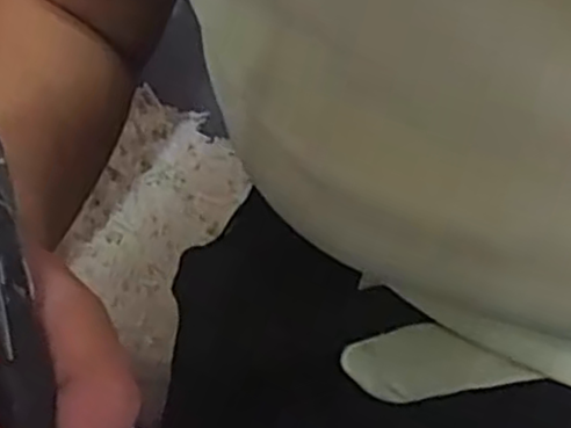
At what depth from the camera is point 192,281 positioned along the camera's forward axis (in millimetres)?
507

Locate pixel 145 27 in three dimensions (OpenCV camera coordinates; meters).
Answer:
(-0.071, -0.094, 0.430)

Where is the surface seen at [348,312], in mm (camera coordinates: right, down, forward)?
(32, 52, 444)

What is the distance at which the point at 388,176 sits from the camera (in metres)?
0.275

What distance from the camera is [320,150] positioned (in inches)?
11.10

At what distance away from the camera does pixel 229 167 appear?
1.139m

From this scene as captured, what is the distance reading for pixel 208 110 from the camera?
115.6 centimetres

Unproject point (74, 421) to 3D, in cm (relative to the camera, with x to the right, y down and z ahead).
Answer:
(-5.0, 4.9, 19.2)

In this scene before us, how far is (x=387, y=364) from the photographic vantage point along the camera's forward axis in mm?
371

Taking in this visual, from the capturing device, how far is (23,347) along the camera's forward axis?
203 millimetres

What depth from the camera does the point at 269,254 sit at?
43.5cm

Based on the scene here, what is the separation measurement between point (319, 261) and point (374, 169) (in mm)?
171

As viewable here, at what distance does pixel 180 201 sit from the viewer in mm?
1103
